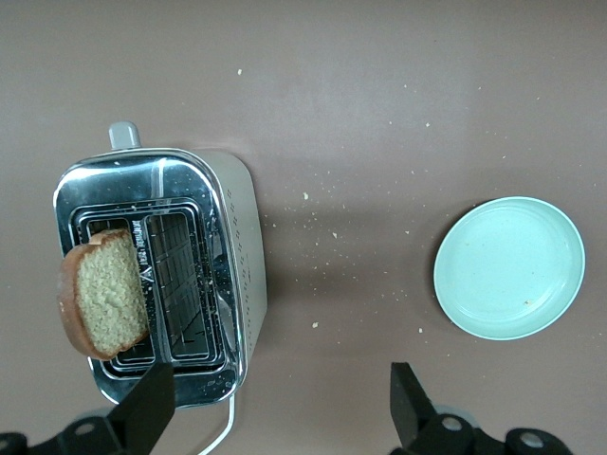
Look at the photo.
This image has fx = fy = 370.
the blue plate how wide About 20.1 cm across.
